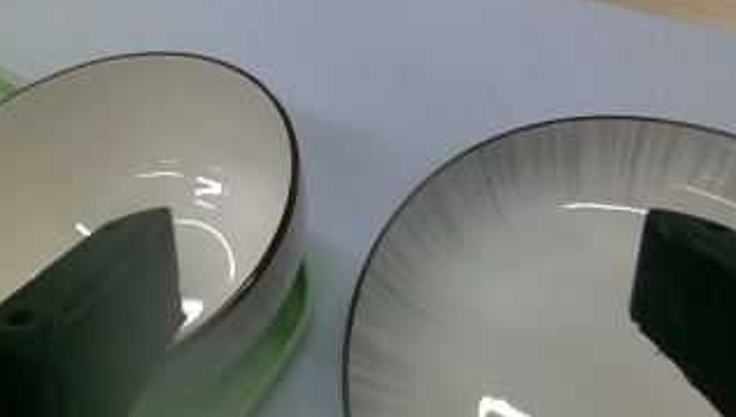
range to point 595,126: 7.4 inches.
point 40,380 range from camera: 2.2 inches.
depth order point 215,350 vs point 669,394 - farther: Point 669,394.
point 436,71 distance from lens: 10.1 inches.
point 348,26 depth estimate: 11.2 inches.
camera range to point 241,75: 6.5 inches.
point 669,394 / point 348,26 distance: 9.0 inches.
